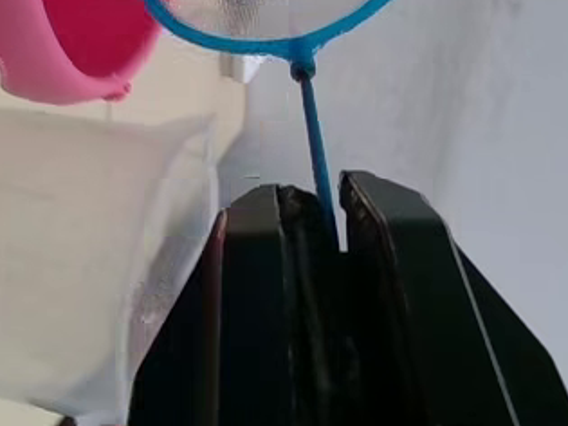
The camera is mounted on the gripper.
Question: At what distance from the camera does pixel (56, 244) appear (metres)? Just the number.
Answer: 0.192

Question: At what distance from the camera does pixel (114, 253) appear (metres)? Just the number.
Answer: 0.189

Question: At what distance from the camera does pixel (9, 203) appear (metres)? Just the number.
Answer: 0.197

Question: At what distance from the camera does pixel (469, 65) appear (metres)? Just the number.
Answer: 0.705

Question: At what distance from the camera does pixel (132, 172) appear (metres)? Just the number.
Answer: 0.198

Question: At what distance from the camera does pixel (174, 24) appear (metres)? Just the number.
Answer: 0.160

